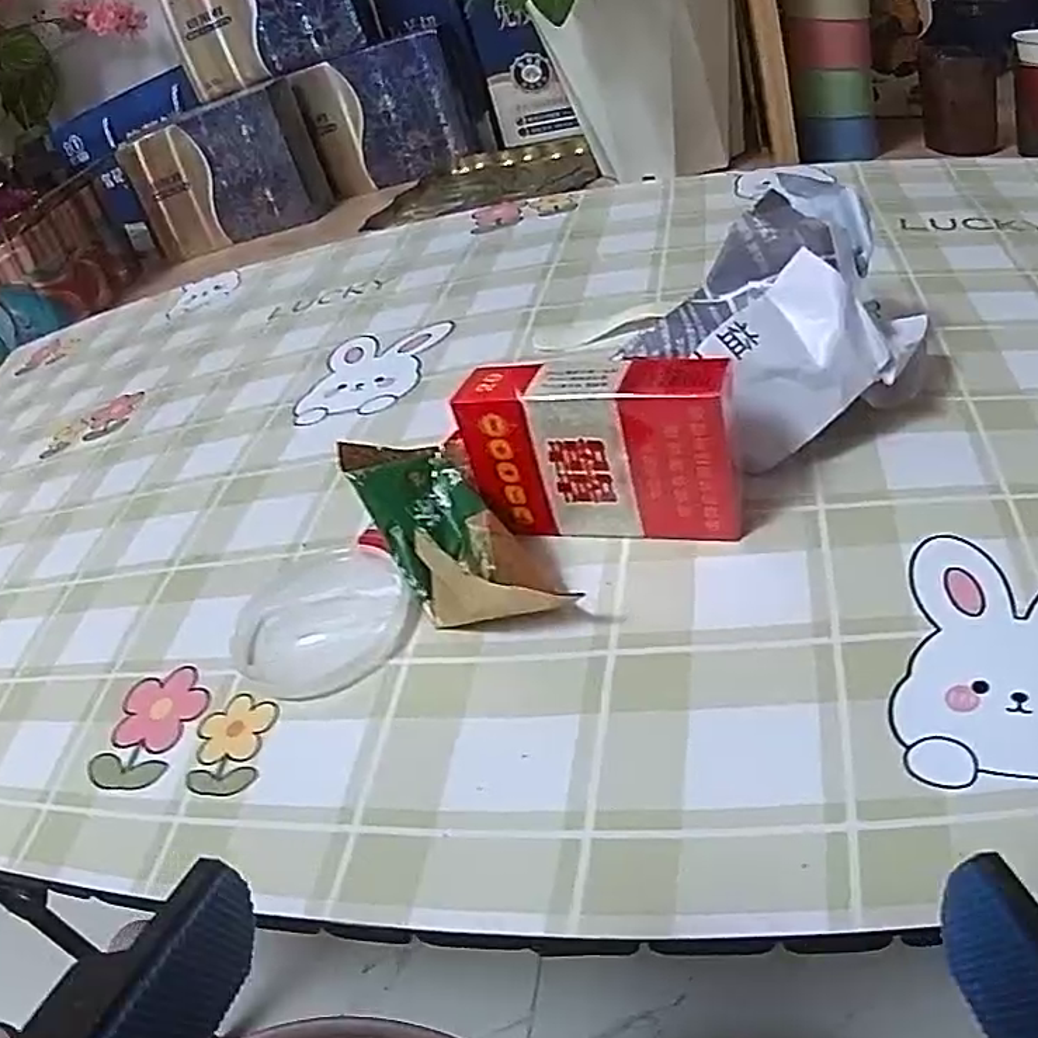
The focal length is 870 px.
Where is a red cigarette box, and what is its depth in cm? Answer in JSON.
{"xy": [572, 447], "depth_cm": 26.9}
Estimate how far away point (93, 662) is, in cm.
30.7
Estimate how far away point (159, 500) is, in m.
0.386
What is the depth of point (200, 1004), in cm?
8.8
